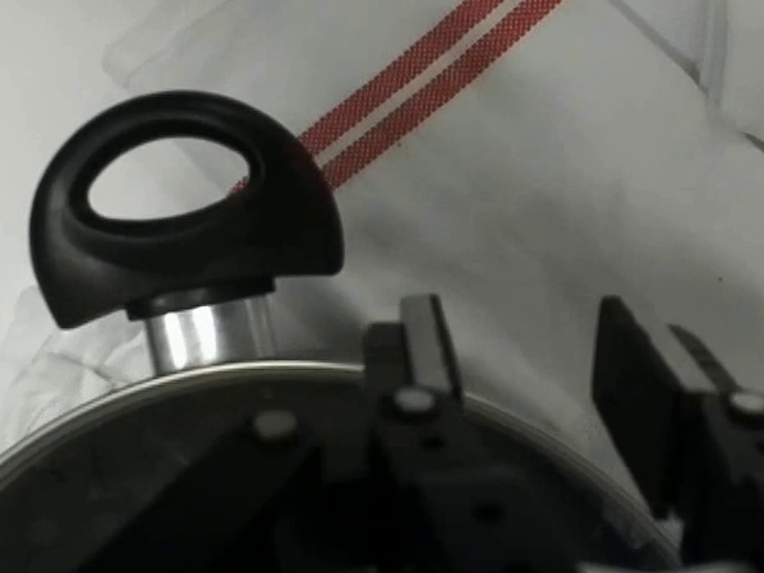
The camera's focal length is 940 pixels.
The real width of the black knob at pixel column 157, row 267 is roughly 7.7 centimetres.
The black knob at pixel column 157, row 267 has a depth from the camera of 24.0 centimetres.
